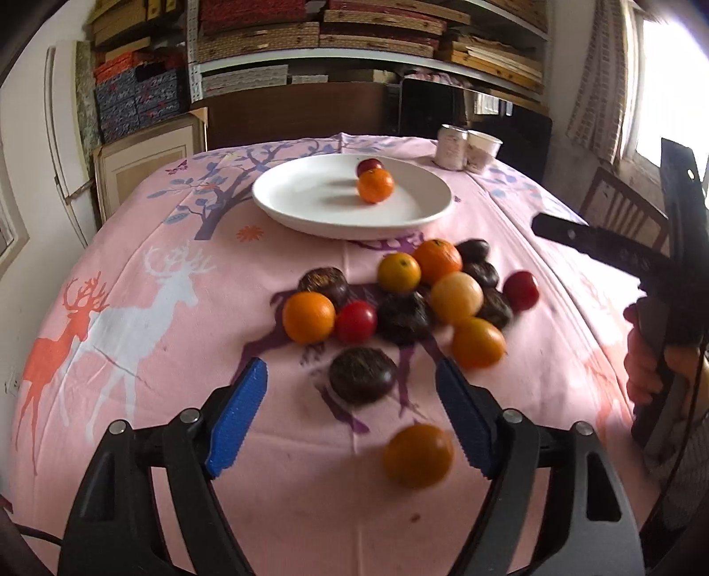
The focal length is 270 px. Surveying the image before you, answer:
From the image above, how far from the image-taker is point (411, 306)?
18.9cm

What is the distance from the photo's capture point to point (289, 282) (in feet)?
0.78

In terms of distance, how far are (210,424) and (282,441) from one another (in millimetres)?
88

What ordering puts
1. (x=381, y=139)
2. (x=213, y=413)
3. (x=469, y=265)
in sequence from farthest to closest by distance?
(x=381, y=139) > (x=469, y=265) > (x=213, y=413)

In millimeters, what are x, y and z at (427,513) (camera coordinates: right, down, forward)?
(43, 122, 109)

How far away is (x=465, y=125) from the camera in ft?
3.45

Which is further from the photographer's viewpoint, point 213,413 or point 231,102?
point 231,102

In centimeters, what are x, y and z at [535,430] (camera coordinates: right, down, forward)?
(5.4, 4.1, 5.9)

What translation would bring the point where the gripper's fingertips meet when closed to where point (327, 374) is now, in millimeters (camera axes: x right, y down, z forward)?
(-15, 21, 47)

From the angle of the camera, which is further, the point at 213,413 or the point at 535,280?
the point at 535,280

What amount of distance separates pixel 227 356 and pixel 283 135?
114.8cm

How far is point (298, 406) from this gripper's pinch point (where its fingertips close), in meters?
0.06

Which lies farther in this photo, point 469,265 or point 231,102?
point 231,102

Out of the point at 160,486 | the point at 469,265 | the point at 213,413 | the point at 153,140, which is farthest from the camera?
the point at 153,140

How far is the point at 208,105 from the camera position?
2.853ft

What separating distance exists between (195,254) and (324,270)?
0.508 feet

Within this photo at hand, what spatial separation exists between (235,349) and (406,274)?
0.469ft

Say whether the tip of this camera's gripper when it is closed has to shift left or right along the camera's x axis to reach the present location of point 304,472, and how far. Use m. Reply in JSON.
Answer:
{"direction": "left", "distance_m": 0.026}

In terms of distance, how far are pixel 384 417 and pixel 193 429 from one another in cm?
12.1

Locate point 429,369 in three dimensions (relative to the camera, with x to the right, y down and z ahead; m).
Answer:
(0.055, 0.055, 0.182)

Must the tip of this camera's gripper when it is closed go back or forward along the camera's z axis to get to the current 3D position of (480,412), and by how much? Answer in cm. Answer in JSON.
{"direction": "back", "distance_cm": 5.8}

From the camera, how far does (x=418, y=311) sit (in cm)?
18.9

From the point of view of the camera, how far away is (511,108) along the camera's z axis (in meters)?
0.99

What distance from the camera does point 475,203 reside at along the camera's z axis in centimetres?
38.1

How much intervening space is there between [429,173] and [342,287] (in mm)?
264

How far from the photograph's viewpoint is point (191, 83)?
30.76 inches

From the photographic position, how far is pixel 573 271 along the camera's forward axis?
0.886 ft
